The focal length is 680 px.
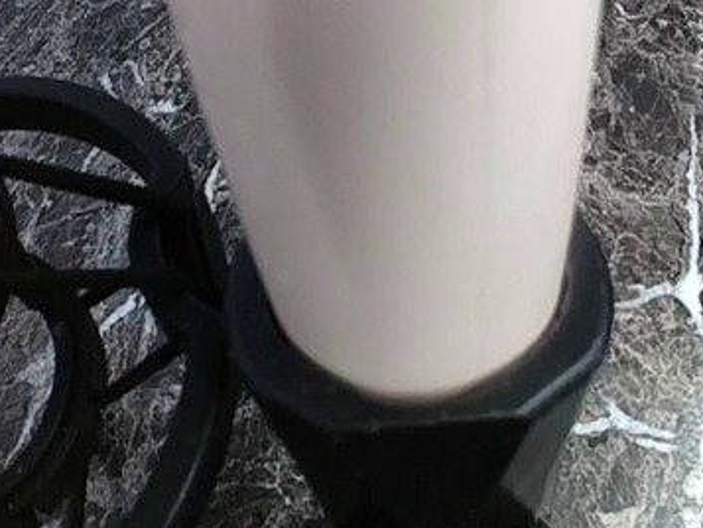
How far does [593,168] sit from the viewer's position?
295 millimetres

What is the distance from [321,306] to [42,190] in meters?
0.301

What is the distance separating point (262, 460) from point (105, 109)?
6.97 inches

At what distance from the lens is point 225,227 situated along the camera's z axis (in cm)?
29.6

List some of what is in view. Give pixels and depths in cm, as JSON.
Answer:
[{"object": "clip", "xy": [408, 412], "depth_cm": 6.2}]

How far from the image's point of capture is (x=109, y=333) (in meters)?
0.277

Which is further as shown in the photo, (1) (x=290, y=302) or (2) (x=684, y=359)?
(2) (x=684, y=359)

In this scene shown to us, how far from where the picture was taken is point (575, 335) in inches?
2.49

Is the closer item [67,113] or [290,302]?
[290,302]

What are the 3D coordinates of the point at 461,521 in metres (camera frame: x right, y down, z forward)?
(0.012, 0.029, 0.072)

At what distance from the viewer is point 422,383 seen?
6.1cm

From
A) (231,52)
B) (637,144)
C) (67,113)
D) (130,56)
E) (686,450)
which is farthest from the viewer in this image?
(130,56)

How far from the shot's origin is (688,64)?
12.64 inches

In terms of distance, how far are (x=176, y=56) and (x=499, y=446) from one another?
33.4 cm

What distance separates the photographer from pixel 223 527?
238 millimetres

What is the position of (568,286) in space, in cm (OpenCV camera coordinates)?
(2.2, 0.2, 6.7)

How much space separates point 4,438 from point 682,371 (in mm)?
282

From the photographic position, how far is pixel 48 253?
0.979 ft
